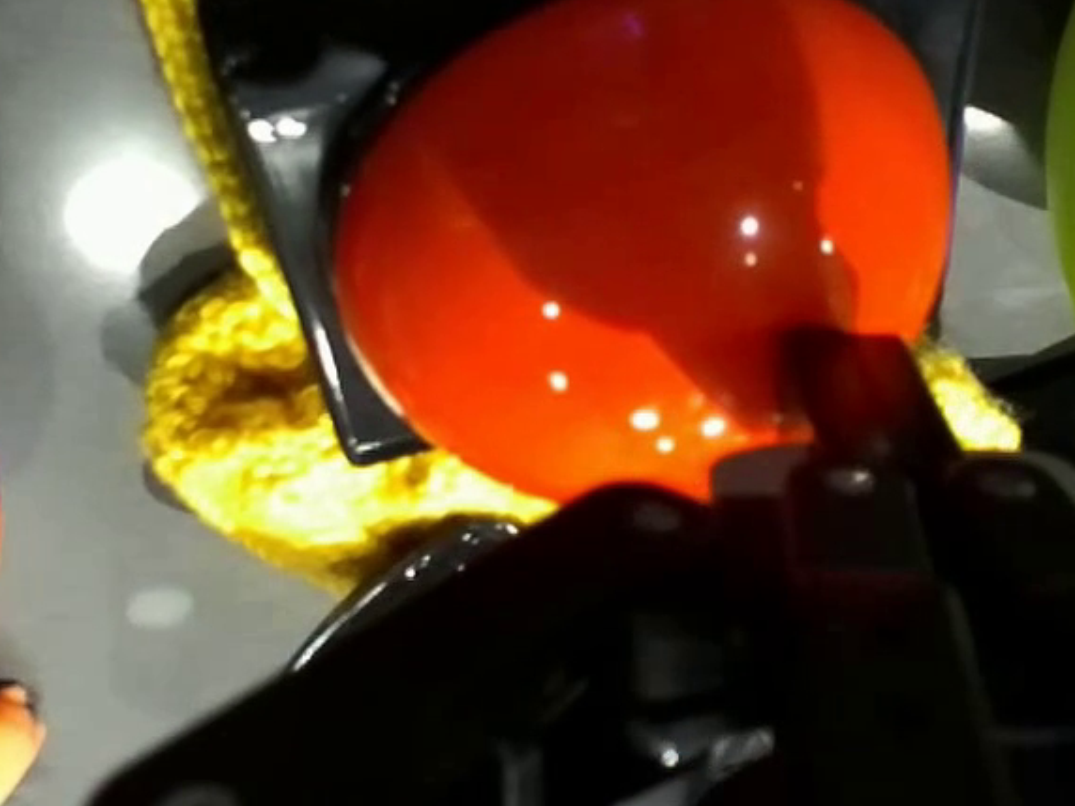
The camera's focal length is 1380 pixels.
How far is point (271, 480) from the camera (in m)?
0.274
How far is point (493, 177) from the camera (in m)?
0.167
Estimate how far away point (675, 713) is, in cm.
12.3
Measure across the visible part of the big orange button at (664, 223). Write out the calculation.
True size ≈ 8.5 cm
Endpoints: (382, 387), (922, 74)
Size in pixels = sqrt((922 - 382)^2 + (387 - 74)^2) = 624 px
